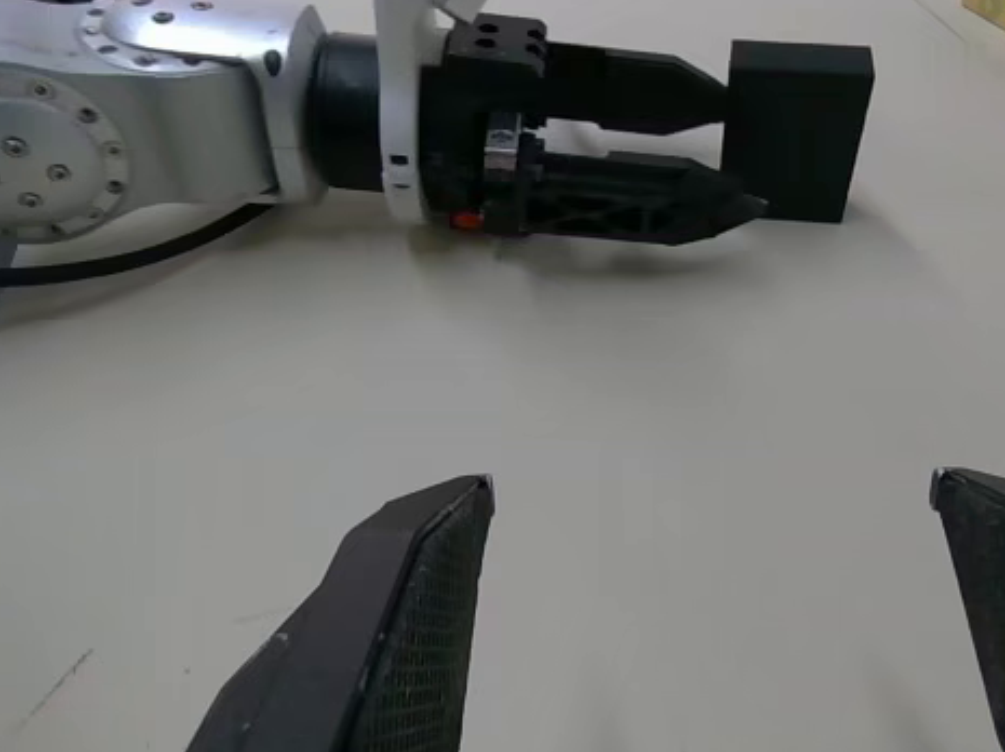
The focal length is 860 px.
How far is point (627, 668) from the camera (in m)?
0.18
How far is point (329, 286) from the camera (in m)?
0.27
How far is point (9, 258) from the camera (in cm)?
26.8
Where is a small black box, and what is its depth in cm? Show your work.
Location: (800, 98)
Edge pixels: (790, 218), (804, 45)
Size in the image = √((804 − 790)² + (218 − 45)²) = 174 px
Actual size ≈ 5.5 cm
Distance from the camera = focal length × actual size ÷ size in the image = 860 × 5.5 ÷ 174 = 27.2 cm
